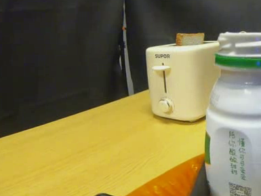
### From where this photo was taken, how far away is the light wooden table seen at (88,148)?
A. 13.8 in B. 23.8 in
A

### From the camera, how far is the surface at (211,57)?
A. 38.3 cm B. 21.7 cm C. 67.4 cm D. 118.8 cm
A

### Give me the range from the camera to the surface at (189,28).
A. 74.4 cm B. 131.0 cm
A

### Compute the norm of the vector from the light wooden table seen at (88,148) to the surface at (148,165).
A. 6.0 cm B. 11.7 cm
B

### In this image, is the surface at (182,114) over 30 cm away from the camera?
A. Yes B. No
A

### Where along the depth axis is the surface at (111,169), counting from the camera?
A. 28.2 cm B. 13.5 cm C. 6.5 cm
A

